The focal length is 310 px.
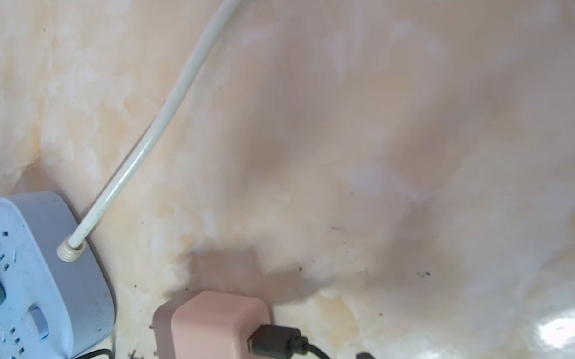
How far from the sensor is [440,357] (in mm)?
113

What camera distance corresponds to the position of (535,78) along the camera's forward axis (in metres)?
0.097

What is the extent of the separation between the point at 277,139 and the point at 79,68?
0.415 ft

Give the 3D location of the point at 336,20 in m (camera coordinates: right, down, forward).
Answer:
(0.016, -0.051, 0.114)

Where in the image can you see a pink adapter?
(216, 353)

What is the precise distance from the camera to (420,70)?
107mm

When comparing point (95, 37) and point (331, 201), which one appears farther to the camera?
point (95, 37)

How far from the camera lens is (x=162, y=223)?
15.4 centimetres

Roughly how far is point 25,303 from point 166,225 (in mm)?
101

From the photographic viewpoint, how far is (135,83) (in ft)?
0.498

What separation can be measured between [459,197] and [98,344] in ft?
0.716

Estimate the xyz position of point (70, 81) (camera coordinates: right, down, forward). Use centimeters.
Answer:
(-12.6, -5.3, 17.0)

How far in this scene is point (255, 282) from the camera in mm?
137

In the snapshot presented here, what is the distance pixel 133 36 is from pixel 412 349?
175 millimetres

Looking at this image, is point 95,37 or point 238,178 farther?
point 95,37

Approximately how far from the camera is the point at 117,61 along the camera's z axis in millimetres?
155

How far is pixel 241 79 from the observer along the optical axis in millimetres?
130

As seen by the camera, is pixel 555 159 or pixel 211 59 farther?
pixel 211 59
